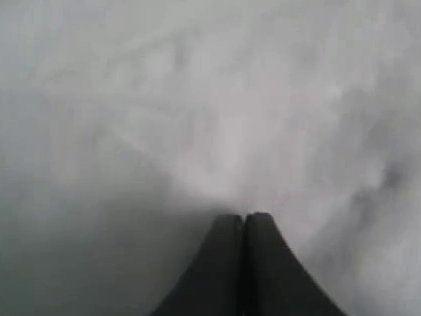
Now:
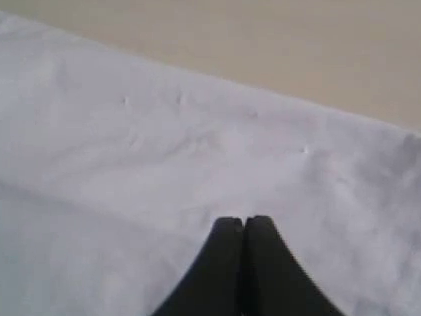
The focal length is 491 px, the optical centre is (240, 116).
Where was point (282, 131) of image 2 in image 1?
out of view
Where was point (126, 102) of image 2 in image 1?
out of view
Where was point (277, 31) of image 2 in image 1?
out of view
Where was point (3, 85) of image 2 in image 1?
out of view
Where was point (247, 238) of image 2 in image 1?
on the gripper
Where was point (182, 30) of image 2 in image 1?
out of view
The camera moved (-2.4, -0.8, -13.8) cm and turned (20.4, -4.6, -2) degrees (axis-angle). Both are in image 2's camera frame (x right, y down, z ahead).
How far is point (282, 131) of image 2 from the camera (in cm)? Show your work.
Match in image 1: out of view, so can't triangulate
Estimated depth ≈ 29.1 cm
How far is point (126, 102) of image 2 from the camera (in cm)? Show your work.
Match in image 1: out of view, so can't triangulate
Estimated depth ≈ 29.7 cm
